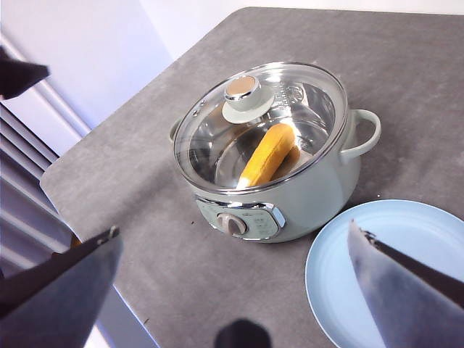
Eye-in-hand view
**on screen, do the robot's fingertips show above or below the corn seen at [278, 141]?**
below

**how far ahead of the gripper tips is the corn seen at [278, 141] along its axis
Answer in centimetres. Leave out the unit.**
33.1

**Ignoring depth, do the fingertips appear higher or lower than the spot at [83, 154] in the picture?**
lower

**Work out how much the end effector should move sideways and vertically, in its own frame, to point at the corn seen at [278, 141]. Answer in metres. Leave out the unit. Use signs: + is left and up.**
-0.058, -0.053

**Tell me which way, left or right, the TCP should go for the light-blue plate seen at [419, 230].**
right

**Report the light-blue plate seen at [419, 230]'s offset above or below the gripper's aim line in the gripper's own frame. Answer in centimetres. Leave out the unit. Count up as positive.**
-13.6

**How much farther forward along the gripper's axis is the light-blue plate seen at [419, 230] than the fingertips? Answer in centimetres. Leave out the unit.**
23.0

